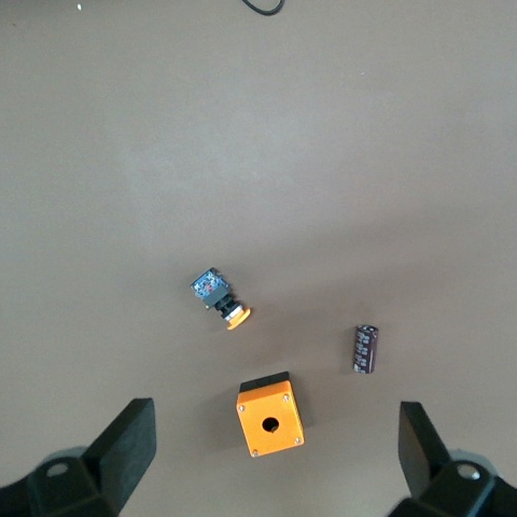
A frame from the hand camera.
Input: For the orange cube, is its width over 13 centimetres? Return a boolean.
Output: False
